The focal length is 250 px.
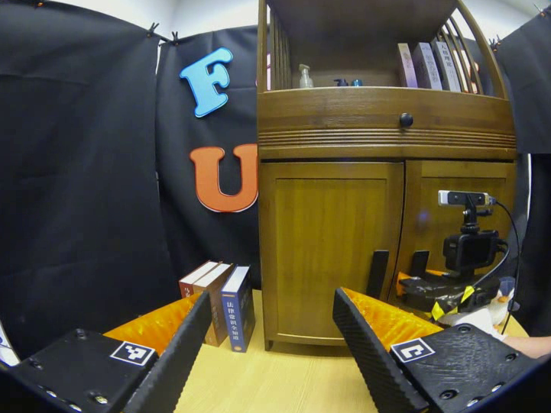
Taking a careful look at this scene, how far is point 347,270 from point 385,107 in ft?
1.234

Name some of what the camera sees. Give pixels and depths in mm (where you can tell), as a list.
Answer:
- pale wood floor [279,390]
- drawer [386,117]: 395 mm
- whole cabinet [386,162]: 413 mm
- pump bottle [305,77]: 703 mm

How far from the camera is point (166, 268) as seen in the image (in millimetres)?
1029

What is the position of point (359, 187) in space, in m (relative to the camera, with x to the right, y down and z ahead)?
(0.156, -0.039, 0.433)

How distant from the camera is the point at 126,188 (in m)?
0.842

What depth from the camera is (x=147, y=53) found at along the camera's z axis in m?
0.809

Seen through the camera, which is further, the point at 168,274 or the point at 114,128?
the point at 168,274

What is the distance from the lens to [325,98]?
41.9 centimetres

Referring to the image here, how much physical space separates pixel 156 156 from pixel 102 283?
0.674m

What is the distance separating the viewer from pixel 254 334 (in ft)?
2.270

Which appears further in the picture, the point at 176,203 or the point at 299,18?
the point at 176,203

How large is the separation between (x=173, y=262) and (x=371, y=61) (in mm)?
1316

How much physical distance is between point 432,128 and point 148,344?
515 mm

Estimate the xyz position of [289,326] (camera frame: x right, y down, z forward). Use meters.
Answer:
(0.034, 0.347, 0.553)

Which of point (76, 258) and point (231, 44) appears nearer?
point (76, 258)

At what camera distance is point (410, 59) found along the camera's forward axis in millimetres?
514

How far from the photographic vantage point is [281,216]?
1.576ft

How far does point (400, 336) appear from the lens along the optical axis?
0.292 feet
